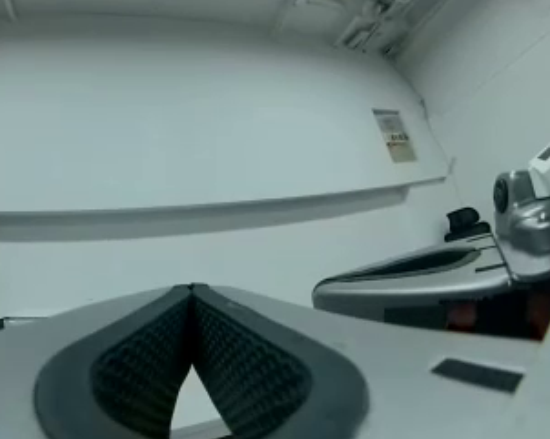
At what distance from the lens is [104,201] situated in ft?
3.935

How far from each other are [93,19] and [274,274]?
2144 millimetres

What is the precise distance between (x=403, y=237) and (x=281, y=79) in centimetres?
161.0

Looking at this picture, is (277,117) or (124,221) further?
(277,117)

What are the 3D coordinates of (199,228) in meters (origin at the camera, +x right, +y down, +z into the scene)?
(-0.427, 0.061, 1.563)

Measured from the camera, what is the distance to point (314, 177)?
6.098ft

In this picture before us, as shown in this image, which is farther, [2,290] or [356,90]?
[356,90]

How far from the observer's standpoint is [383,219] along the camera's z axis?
2.295 m

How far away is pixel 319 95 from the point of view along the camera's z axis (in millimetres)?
2072

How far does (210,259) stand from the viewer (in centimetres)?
156.4

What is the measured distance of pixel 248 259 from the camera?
1678 millimetres

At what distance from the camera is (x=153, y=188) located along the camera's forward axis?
1338mm

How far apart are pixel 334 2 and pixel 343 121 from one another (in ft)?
3.206

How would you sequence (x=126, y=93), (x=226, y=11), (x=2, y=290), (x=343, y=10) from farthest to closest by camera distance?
(x=343, y=10), (x=226, y=11), (x=126, y=93), (x=2, y=290)

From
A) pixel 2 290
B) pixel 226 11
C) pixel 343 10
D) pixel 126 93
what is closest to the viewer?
pixel 2 290

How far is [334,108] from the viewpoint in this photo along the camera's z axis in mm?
2115

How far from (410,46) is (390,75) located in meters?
0.412

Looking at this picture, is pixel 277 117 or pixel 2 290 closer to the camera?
pixel 2 290

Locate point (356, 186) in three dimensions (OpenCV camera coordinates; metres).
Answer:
(0.579, -0.219, 2.023)

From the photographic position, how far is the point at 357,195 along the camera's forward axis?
7.255 feet

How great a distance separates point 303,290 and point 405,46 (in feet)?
8.786

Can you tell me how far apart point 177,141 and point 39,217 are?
2.963ft

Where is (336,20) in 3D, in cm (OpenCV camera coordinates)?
(65.6, -170.6, 213.5)
